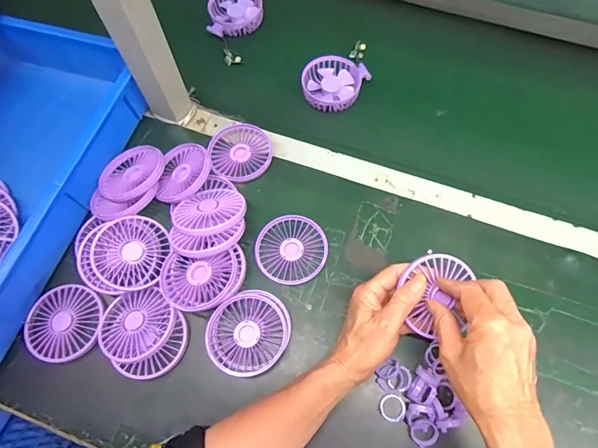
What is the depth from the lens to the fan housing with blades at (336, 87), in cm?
59.2
